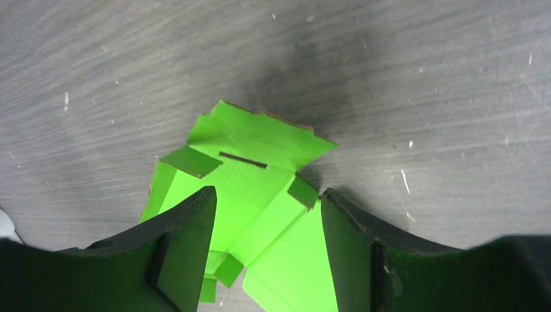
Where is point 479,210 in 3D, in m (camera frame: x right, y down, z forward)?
(0.121, 0.030, 0.162)

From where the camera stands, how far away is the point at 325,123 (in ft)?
0.579

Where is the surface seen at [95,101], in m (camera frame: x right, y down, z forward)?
(-0.162, -0.054, 0.256)

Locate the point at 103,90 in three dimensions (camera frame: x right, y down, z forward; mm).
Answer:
(-149, -61, 246)

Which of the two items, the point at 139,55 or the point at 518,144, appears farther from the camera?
the point at 139,55

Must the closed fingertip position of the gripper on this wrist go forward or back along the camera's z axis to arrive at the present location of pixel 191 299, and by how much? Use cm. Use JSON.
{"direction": "back", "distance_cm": 4.4}

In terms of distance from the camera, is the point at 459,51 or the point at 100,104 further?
the point at 100,104

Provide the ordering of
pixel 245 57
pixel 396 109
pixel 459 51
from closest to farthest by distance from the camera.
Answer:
pixel 459 51
pixel 396 109
pixel 245 57

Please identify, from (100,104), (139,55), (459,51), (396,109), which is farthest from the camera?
(100,104)

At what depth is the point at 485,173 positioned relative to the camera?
152mm

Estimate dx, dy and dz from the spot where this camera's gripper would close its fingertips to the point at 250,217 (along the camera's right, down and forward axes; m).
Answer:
(-0.015, 0.030, 0.084)

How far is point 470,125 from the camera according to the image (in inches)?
5.72

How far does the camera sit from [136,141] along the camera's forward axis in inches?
10.15

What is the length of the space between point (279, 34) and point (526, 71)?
12.3cm

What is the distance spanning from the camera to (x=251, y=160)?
0.183 meters

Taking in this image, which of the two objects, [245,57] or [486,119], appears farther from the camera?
[245,57]

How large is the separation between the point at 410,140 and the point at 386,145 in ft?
0.044

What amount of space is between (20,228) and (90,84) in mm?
411

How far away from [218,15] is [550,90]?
6.94 inches

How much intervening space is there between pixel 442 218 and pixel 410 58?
0.325 ft

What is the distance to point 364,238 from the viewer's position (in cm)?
8.0

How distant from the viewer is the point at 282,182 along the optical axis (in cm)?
20.6

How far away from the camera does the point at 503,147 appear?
143 millimetres

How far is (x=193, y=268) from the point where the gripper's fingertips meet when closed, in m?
0.055

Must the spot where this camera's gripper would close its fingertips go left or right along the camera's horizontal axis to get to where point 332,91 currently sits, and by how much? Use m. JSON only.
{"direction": "right", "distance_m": 0.039}

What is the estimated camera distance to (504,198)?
0.504 ft

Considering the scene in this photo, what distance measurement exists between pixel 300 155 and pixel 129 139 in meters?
0.173
